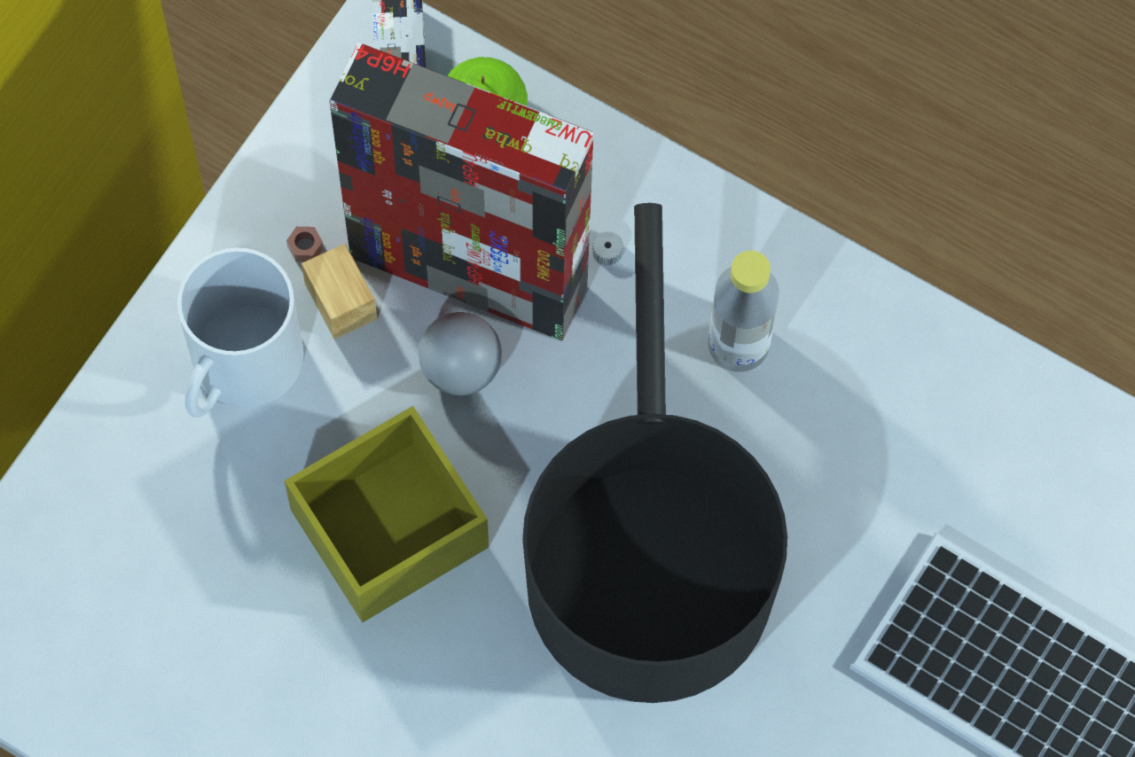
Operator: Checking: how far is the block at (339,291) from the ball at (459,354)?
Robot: 12 cm
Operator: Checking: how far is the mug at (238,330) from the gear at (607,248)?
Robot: 31 cm
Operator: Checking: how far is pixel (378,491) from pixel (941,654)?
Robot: 46 cm
